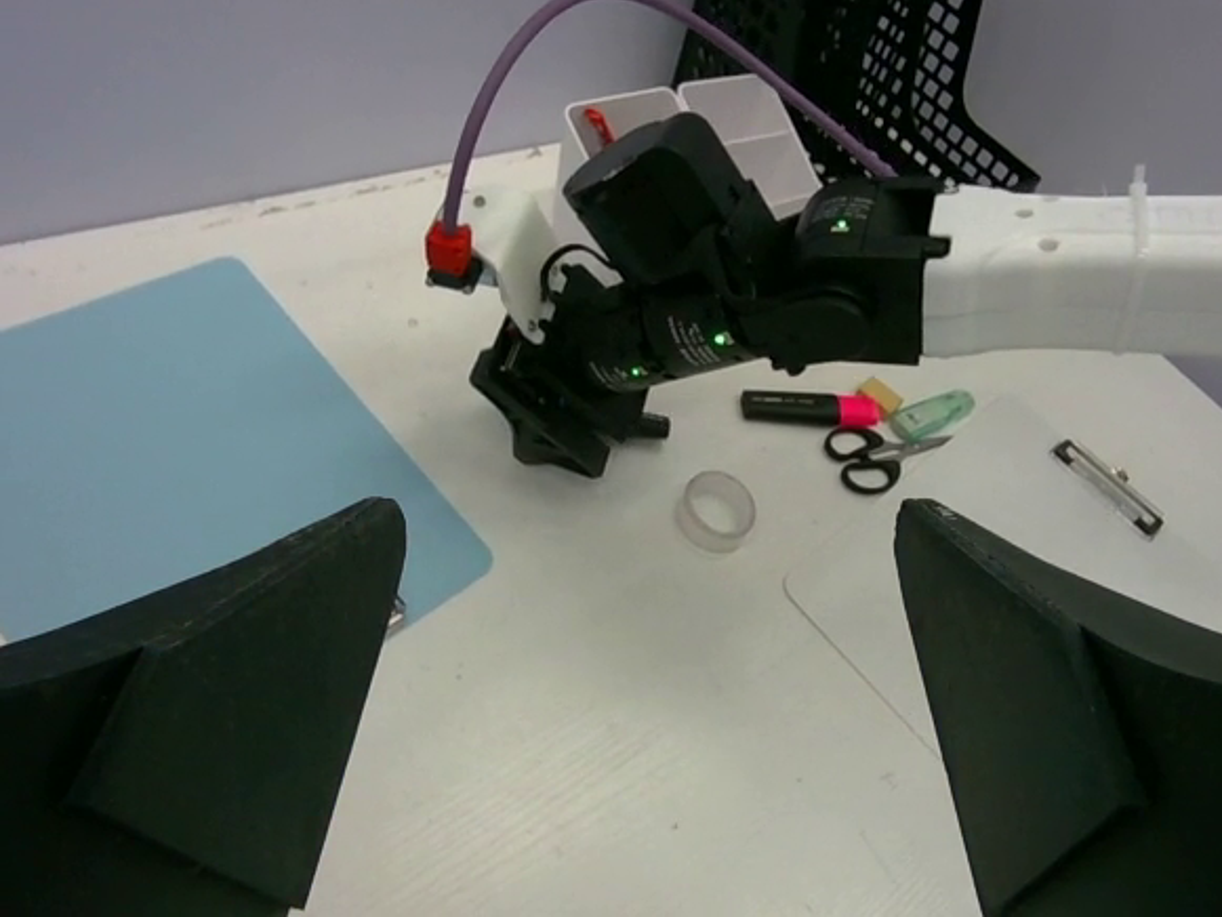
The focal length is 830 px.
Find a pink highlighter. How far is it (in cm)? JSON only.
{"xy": [810, 406], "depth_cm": 61.3}
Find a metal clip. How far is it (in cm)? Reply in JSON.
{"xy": [1109, 486], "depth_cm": 65.3}
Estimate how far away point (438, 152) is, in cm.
68.9
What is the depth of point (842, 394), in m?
0.650
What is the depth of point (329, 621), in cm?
11.9
